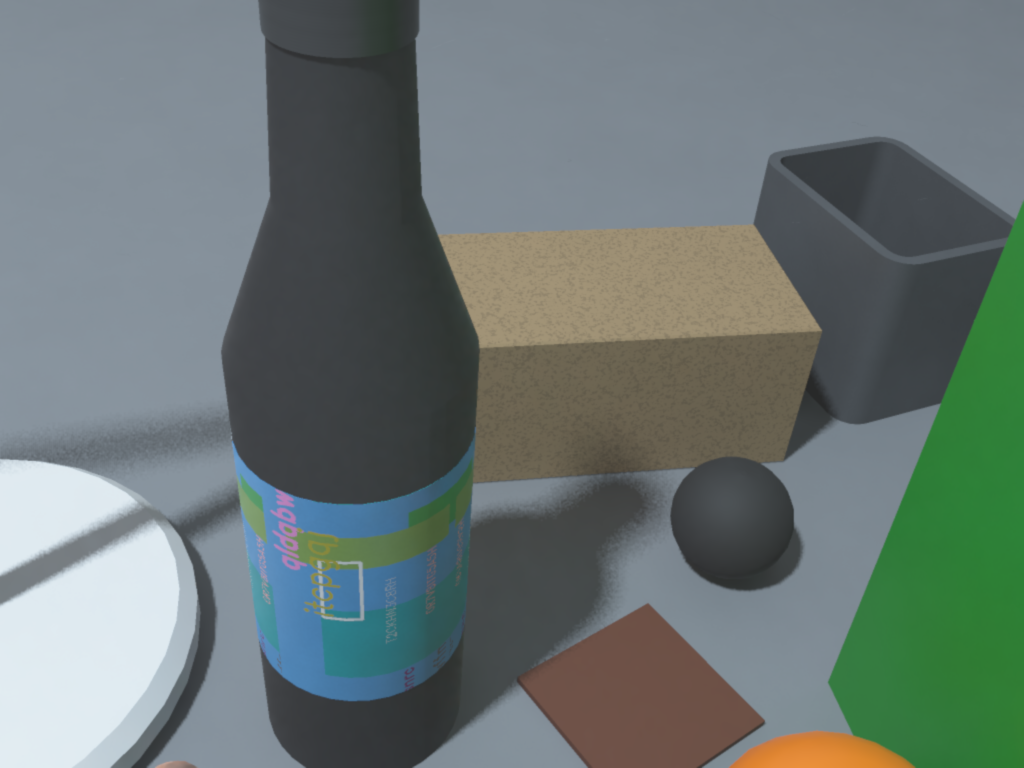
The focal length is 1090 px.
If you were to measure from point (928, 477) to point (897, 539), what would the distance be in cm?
2.6

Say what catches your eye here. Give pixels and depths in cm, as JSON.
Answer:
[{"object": "tile", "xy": [639, 698], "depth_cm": 34.4}, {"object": "box", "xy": [630, 348], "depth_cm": 38.8}]

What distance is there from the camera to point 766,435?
42.8 cm

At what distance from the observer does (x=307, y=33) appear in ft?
0.636

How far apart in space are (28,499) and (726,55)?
1.892 feet

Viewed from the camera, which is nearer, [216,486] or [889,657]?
[889,657]

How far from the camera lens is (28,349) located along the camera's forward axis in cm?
46.5

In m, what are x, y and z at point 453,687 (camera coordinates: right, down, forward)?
(-0.017, 0.090, 0.321)

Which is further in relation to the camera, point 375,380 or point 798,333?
point 798,333

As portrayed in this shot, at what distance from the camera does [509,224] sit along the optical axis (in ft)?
1.873

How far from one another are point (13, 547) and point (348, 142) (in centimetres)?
22.3

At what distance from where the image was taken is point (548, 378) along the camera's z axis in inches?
15.40

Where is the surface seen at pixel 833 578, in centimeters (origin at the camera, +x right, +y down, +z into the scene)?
(11.6, 7.0, 39.3)

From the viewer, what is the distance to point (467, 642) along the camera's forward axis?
36.0 cm

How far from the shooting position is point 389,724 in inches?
11.96

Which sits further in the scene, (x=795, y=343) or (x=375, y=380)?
(x=795, y=343)

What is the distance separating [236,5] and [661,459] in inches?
21.07

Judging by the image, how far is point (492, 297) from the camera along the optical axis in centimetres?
40.0
